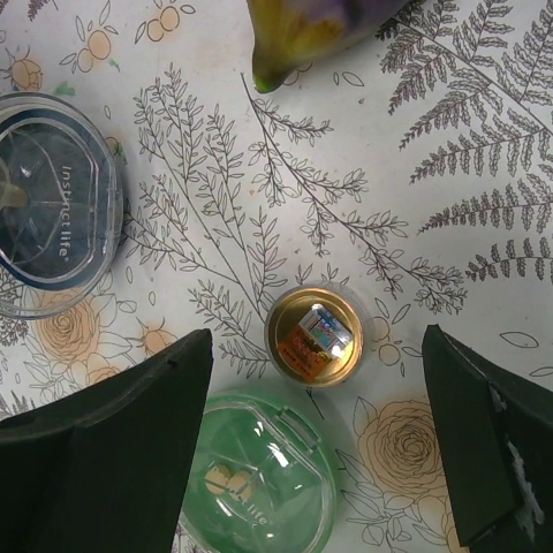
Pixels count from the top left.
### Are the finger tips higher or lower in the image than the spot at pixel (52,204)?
lower

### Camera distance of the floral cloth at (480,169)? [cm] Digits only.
15.3

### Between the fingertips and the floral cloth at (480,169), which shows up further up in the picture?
the floral cloth at (480,169)

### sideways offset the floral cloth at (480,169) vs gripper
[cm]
right by 5.5

